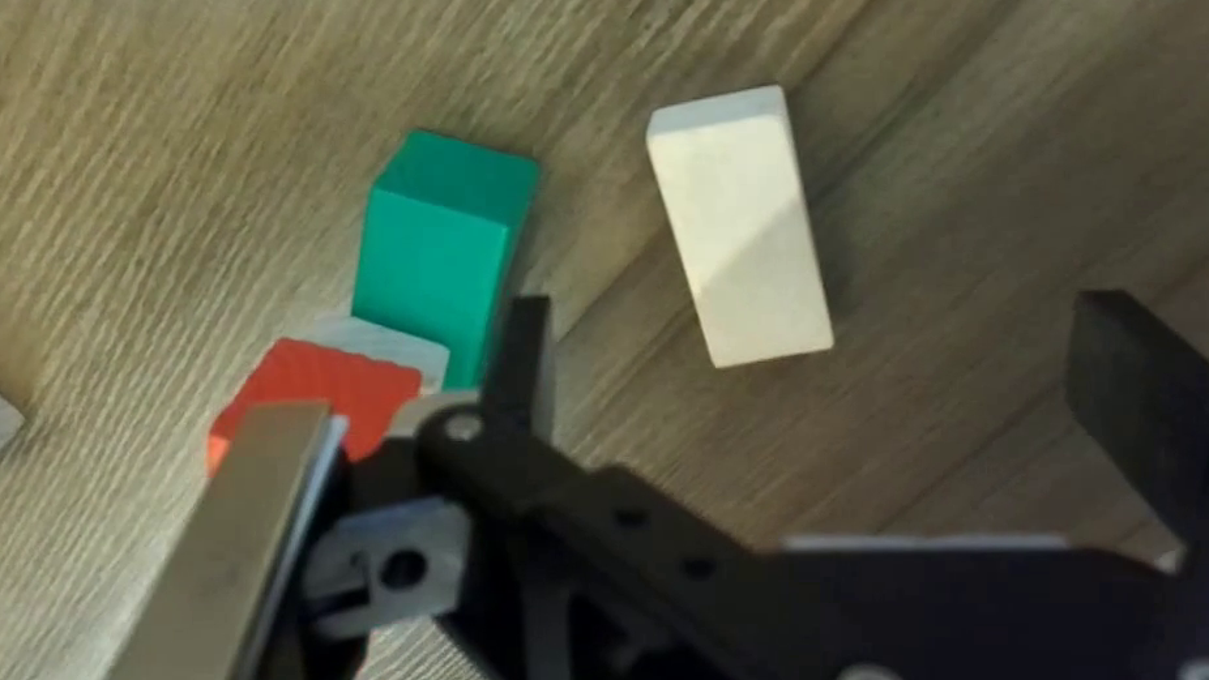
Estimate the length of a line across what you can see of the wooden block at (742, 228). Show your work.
Actual size ≈ 2.8 cm
Edges: (676, 242), (807, 215)
Apparent size = √((807 - 676)² + (242 - 215)²) = 134 px
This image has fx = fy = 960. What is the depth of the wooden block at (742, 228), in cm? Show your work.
Depth = focal length × actual size / apparent size = 960 × 2.8 / 134 = 20.1 cm
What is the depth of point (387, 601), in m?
0.11
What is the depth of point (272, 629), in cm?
8.3
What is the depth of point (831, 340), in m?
0.21
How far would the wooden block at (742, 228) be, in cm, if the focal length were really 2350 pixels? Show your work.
Depth = focal length × actual size / apparent size = 2350 × 2.8 / 134 = 49.1 cm
